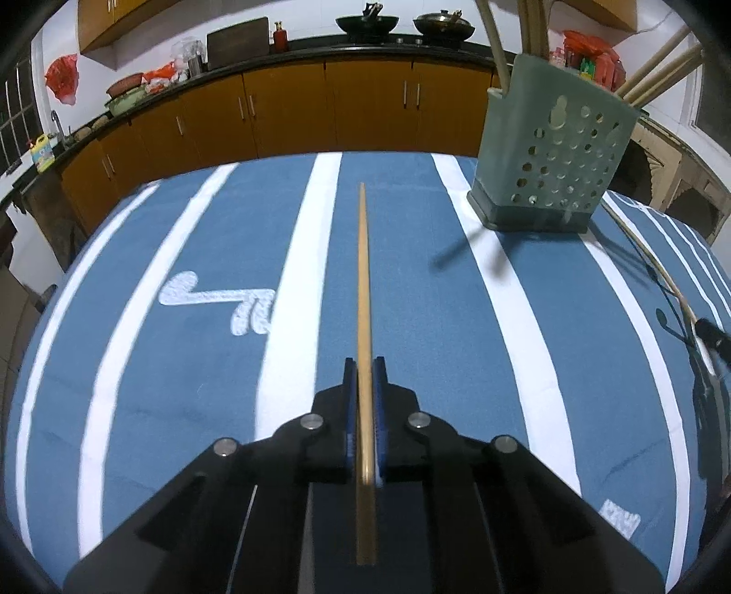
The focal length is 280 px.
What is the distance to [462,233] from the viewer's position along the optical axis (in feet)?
0.674

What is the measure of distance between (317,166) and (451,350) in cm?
23.9

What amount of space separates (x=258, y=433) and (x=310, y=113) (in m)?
1.356

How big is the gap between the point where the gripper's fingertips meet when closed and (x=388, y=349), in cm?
2.0

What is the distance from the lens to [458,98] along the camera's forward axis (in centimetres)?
100.5

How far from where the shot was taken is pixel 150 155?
1114 mm

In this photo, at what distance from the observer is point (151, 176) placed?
1228mm

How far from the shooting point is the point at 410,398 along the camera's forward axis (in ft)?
0.306

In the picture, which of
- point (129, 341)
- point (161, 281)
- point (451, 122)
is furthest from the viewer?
point (451, 122)

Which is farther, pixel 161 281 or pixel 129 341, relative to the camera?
pixel 161 281

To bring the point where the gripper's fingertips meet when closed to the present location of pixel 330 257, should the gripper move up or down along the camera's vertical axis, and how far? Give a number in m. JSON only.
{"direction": "up", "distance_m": 0.062}

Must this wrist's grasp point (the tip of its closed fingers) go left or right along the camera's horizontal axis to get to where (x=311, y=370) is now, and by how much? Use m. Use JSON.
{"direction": "left", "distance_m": 0.026}

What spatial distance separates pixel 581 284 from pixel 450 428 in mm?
181

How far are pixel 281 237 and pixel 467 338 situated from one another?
0.488ft

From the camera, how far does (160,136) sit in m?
1.041

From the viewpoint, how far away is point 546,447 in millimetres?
104

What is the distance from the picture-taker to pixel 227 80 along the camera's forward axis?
89.2 centimetres

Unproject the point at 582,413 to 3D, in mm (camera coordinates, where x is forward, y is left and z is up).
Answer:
(112, -122, -65)

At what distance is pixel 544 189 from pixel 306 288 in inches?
7.74

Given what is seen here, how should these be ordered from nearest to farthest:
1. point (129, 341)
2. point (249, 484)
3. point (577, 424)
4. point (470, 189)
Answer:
point (249, 484) < point (577, 424) < point (129, 341) < point (470, 189)

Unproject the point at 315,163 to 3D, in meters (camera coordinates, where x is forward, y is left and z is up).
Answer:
(0.281, 0.055, 0.148)

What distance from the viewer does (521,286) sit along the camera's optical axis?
0.171m

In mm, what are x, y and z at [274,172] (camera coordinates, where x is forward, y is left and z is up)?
(275, 99, 138)

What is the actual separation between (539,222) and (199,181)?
0.369 metres

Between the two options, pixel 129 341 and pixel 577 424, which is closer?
pixel 577 424

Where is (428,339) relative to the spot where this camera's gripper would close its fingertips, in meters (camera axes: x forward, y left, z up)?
(0.017, -0.035, 0.012)

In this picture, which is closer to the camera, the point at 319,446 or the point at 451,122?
the point at 319,446
